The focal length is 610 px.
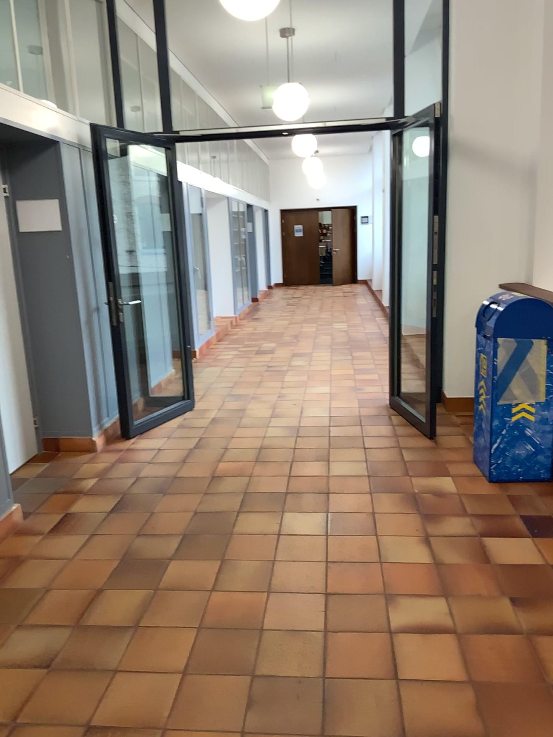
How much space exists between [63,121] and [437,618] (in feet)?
12.0

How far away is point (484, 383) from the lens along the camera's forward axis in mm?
3570

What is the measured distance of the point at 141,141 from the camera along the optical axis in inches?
185

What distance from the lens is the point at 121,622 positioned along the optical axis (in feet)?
7.99

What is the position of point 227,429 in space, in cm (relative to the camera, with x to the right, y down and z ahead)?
(-37, 54, 478)

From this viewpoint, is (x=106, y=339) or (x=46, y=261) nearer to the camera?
(x=46, y=261)

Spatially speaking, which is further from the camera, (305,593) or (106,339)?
(106,339)

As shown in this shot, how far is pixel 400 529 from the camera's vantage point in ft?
10.2

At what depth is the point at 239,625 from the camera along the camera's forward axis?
7.86 feet

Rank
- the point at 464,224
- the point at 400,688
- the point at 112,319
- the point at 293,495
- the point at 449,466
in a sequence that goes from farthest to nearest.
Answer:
1. the point at 464,224
2. the point at 112,319
3. the point at 449,466
4. the point at 293,495
5. the point at 400,688

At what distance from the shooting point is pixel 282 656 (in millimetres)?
2217

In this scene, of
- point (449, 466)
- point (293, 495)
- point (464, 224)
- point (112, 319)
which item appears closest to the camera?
point (293, 495)

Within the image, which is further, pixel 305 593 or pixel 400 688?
pixel 305 593

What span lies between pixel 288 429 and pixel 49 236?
86.9 inches

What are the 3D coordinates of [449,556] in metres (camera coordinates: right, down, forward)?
(0.81, 0.91, 2.84)

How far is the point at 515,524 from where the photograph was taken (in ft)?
10.2

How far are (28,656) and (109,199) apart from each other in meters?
3.15

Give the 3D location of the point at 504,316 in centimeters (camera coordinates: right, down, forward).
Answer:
(127, -24, 339)

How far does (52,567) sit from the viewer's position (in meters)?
2.86

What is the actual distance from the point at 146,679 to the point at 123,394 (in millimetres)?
2883

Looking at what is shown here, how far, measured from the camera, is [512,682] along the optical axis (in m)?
2.05

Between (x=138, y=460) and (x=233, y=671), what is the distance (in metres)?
2.24

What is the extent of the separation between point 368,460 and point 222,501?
1063 millimetres
